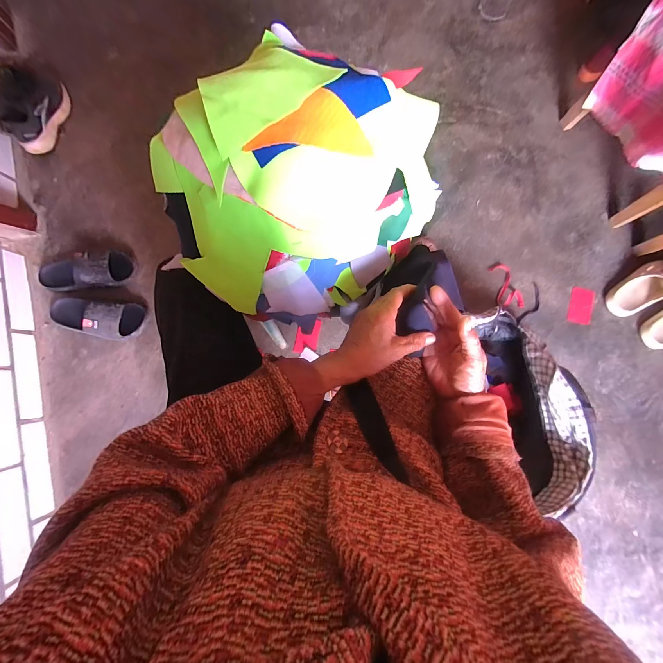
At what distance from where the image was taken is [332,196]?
0.999ft

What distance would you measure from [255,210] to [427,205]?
24.0 cm

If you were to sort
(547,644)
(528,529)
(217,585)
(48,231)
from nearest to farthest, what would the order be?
(217,585)
(547,644)
(528,529)
(48,231)

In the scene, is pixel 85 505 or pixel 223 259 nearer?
pixel 85 505

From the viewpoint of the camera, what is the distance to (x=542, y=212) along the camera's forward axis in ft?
2.879

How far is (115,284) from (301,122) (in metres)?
0.813

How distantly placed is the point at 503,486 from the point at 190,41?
1.444 metres

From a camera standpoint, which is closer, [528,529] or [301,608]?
[301,608]

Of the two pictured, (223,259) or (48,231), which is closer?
(223,259)

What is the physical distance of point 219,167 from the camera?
28.9 centimetres

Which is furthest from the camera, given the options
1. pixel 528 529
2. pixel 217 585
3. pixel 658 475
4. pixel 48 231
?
pixel 48 231

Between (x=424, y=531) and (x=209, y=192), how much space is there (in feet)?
1.188

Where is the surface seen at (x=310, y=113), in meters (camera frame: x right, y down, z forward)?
(-0.020, -0.207, 0.280)

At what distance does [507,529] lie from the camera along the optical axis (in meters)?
0.303

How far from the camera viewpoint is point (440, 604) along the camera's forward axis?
0.563ft

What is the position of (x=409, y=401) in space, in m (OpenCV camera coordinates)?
(0.105, 0.093, 0.394)

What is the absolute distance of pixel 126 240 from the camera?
88.9 cm

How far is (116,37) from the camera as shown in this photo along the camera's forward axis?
94.0cm

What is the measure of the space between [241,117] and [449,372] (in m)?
0.358

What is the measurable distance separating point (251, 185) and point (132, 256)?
0.775 metres

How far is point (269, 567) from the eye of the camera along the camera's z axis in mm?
165

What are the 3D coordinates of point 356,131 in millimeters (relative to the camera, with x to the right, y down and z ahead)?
(25, -202, 298)

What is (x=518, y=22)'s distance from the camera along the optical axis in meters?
0.960
